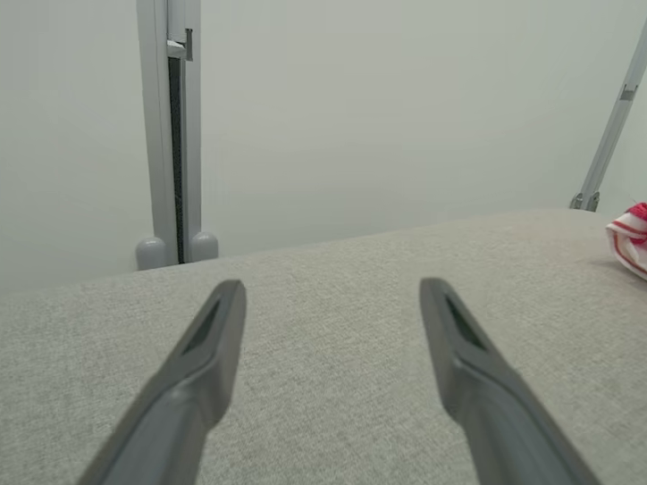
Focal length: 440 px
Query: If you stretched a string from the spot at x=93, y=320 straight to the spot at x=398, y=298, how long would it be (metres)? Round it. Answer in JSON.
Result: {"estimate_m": 0.18}
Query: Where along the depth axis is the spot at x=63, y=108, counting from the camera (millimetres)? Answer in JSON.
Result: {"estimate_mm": 486}
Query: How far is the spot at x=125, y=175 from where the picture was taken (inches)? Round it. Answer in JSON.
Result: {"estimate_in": 22}
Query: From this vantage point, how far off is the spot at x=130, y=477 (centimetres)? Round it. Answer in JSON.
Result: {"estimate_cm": 6}
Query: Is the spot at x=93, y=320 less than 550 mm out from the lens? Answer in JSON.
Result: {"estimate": true}
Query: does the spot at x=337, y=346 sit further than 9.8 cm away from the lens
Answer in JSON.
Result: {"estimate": true}
